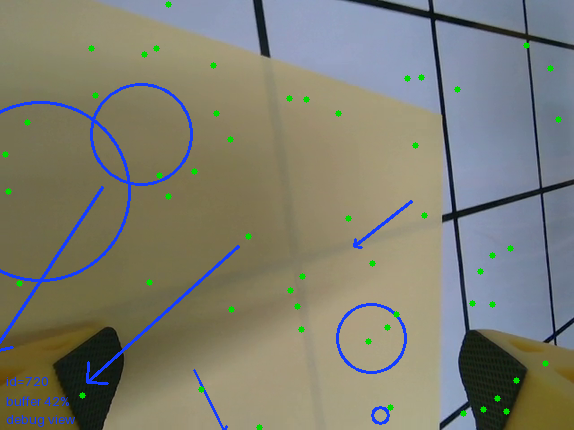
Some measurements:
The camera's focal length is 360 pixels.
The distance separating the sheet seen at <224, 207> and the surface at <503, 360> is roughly 8 cm.
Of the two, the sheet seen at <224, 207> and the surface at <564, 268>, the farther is the surface at <564, 268>.
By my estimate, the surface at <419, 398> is 16 cm from the camera.
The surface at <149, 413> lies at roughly 10 cm from the camera.
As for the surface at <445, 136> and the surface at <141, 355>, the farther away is the surface at <445, 136>.
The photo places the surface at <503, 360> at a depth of 8 cm.
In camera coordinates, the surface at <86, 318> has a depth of 9 cm.
